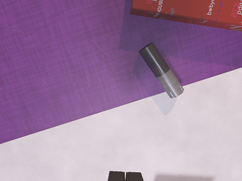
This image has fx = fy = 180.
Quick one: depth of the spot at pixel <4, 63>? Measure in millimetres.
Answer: Its depth is about 202 millimetres.
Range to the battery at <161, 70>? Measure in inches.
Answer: Roughly 7.5 inches.
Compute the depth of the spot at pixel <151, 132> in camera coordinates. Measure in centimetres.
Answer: 22.6 centimetres.
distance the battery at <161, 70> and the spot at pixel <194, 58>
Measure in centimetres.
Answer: That's roughly 4.8 centimetres.
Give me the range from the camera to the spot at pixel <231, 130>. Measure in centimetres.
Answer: It's roughly 22.8 centimetres from the lens.
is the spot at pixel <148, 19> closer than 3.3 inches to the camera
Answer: no
